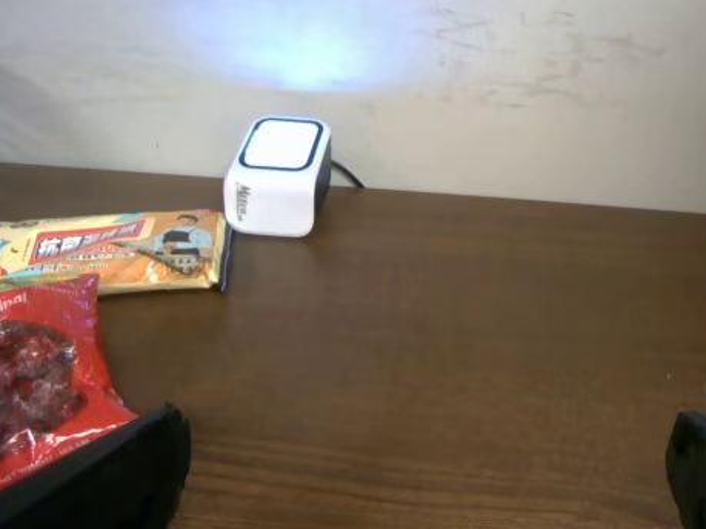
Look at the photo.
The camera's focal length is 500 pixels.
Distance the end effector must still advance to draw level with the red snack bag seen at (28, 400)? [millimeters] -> 127
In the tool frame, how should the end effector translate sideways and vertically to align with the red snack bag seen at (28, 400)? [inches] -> left: 8.1, down: 4.2
